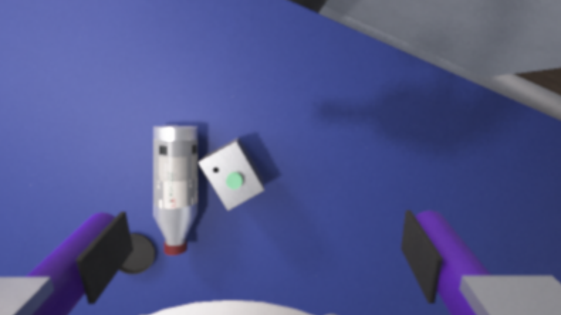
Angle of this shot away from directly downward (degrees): 10
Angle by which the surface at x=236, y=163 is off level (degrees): 2
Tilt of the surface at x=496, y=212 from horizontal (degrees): 0
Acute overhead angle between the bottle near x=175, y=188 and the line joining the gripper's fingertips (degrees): 87
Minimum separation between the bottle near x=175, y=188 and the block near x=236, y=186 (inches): 0.3
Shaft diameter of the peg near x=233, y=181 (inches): 0.8
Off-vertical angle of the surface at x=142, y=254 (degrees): 88
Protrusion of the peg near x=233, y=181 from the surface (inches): 0.4
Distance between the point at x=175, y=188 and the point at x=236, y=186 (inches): 3.2
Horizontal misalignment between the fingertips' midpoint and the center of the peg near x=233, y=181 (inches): 2.1
